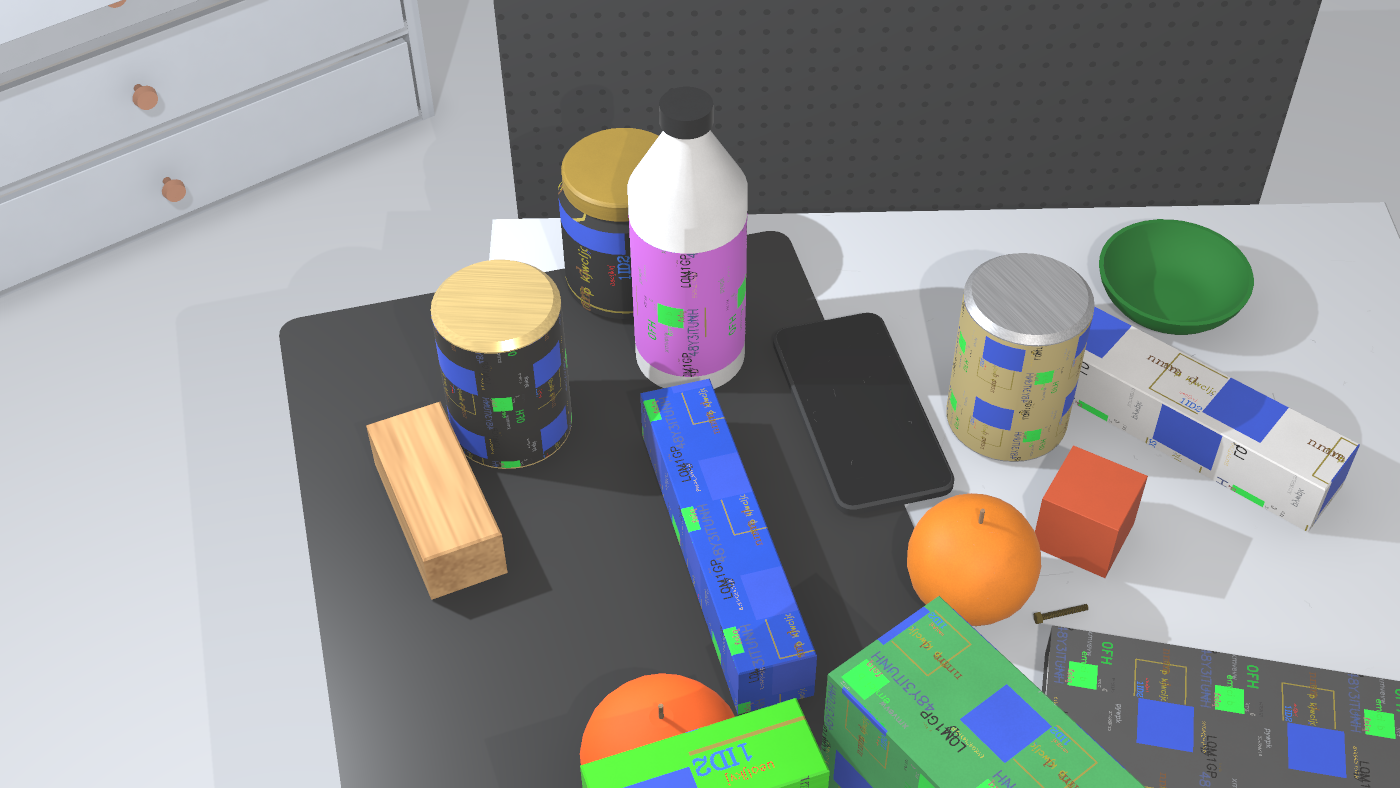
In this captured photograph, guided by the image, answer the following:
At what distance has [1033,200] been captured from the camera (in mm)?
1493

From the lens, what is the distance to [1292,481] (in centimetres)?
99.7

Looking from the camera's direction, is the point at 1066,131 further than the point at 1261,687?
Yes

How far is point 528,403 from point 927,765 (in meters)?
0.410

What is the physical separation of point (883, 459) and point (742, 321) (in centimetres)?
12.3

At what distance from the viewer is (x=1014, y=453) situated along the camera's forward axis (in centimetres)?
104.0

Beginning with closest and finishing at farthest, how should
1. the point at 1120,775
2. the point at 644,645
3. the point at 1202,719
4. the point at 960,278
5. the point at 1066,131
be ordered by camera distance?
the point at 1120,775 → the point at 1202,719 → the point at 644,645 → the point at 960,278 → the point at 1066,131

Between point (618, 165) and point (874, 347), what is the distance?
0.197 metres

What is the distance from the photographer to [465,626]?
973 mm

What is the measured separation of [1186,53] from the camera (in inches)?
54.32

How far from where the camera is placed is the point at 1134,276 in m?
1.149

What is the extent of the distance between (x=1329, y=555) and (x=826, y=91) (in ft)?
1.909

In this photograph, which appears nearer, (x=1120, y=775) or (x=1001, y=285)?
(x=1120, y=775)

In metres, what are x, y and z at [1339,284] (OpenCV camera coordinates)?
(0.422, -0.072, 1.150)

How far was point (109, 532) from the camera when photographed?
1.808 metres

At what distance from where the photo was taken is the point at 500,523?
1.021 meters

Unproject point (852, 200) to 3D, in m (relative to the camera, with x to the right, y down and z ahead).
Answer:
(0.130, -0.165, 1.489)
